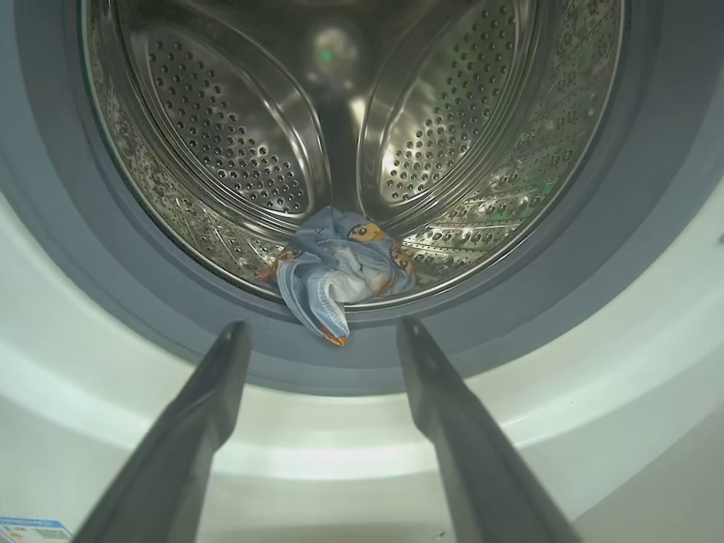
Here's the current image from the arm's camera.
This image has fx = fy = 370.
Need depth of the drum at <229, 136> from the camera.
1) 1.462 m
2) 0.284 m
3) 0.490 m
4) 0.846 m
3
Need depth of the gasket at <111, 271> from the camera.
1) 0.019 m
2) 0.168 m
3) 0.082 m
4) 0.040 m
2
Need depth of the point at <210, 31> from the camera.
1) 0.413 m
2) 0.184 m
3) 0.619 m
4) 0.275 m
1
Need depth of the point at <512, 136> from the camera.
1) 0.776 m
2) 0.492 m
2
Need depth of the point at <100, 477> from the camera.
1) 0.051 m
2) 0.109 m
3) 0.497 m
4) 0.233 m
4
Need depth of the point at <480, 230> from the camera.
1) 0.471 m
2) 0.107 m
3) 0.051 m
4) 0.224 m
1
